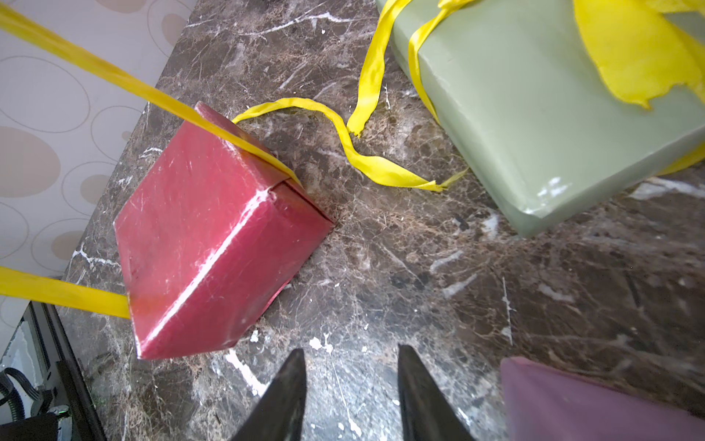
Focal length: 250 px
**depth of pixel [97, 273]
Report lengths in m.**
Maybe 0.373 meters.

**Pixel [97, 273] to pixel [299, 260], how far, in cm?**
The distance is about 38.4 centimeters.

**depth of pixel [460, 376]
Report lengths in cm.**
Around 14.5 centimeters.

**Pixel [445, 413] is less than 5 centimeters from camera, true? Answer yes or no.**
no

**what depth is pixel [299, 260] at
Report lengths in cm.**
20.1 centimeters.

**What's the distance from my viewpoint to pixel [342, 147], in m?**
0.226 meters.

